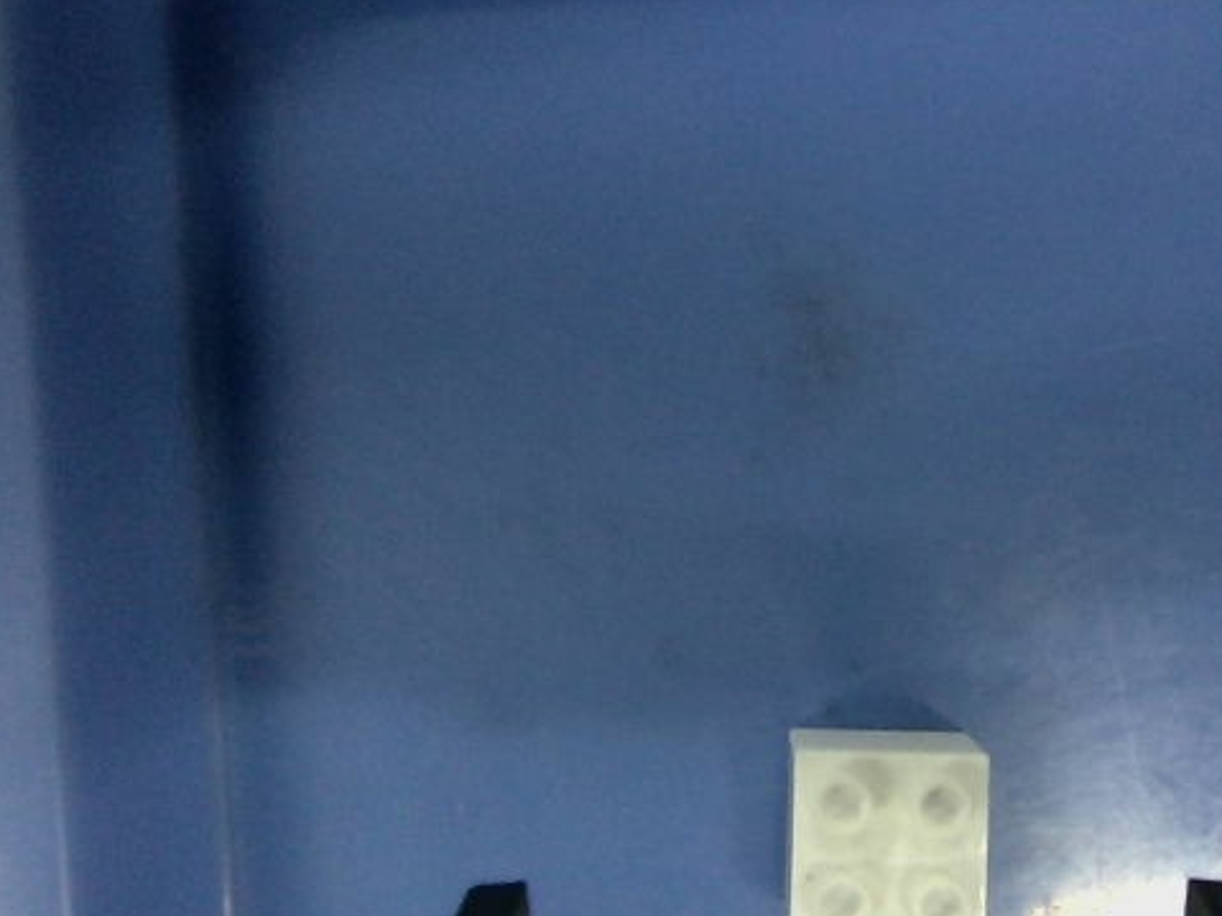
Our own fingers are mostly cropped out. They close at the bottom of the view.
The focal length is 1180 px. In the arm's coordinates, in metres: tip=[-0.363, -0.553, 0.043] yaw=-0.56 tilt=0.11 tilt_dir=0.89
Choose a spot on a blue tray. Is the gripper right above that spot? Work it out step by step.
Blue tray: at (580, 330)
Where the gripper would land: (846, 838)
Error right in the image: about -0.045 m
Error up in the image: about 0.085 m
Image right, in the arm's axes = (cos(yaw), sin(yaw)) = (cos(-0.56), sin(-0.56)) = (0.847, -0.531)
Image up, in the arm's axes = (-sin(yaw), cos(yaw)) = (0.531, 0.847)
Move = error right * image right + error up * image up = -0.045 * (0.847, -0.531) + 0.085 * (0.531, 0.847) = (0.007, 0.096) m
New position = tip + move = (-0.363, -0.553) + (0.007, 0.096) = (-0.356, -0.457) m
Length of the move = sqrt(0.007^2 + 0.096^2) = 0.096 m
Lined up (within 0.02 m)? 0.096 >= 0.02, so no
